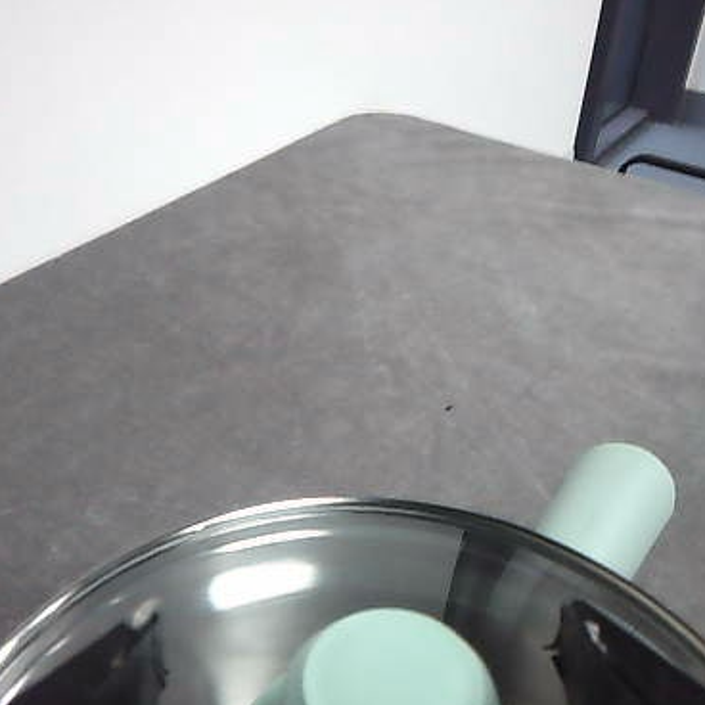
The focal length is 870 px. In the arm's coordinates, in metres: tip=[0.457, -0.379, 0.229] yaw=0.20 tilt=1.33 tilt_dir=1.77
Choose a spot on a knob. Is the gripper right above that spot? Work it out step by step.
Knob: pixel (386, 700)
Going straight down, the gripper lands at: (370, 653)
Offset right in the picture ≈ 0.002 m
Offset up in the picture ≈ -0.007 m
Picture right, in the arm's axes = (cos(yaw), sin(yaw)) = (cos(0.20), sin(0.20)) = (0.980, 0.199)
Picture up, in the arm's axes = (-sin(yaw), cos(yaw)) = (-0.199, 0.980)
Move = offset right × picture right + offset up × picture up = 0.002 × (0.980, 0.199) + (-0.007) × (-0.199, 0.980) = (0.003, -0.006) m
Goal = tip + move = (0.457, -0.379) + (0.003, -0.006) = (0.460, -0.385) m
Distance to move = √(0.003² + (-0.006)²) = 0.007 m
Lined up (within 0.02 m)? 0.007 < 0.02, so yes
